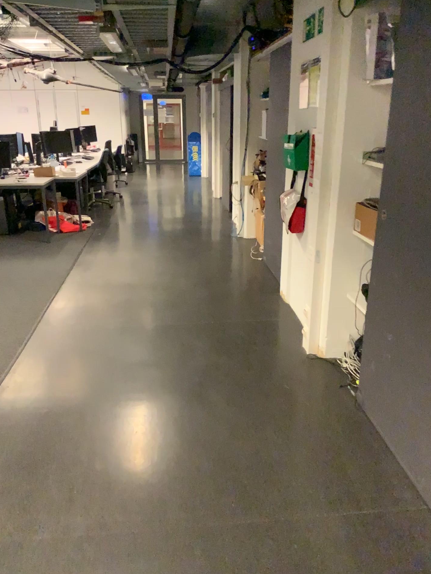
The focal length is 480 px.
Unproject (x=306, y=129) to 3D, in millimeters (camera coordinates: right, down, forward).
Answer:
(645, -1112, 3395)

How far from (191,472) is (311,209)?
68.6 inches

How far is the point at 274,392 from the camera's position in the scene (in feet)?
9.00

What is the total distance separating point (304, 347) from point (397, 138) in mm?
1620

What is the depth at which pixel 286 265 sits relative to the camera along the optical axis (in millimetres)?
3984

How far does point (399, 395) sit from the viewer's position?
2.14 m

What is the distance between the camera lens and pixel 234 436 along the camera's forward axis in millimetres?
2378

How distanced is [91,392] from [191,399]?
1.88ft

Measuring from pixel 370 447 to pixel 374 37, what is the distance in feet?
6.47

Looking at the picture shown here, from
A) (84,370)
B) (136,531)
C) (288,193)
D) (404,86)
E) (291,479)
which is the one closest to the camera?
(136,531)

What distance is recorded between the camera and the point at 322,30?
2749 millimetres

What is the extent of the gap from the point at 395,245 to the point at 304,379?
109 centimetres

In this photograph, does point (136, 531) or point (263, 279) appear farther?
point (263, 279)

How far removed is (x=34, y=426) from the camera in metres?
2.44

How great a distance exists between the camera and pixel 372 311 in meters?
2.33

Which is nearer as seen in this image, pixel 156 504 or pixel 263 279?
pixel 156 504

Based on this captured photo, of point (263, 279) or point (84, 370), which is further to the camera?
point (263, 279)

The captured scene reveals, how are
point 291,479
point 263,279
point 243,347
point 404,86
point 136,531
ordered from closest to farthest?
1. point 136,531
2. point 404,86
3. point 291,479
4. point 243,347
5. point 263,279

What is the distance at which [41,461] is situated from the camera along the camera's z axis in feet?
7.23

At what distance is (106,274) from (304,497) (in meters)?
3.22

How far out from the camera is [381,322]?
228 cm

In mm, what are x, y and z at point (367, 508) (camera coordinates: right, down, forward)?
(610, 887, 1942)

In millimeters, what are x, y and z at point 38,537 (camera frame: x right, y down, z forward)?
(-659, 937, 1812)
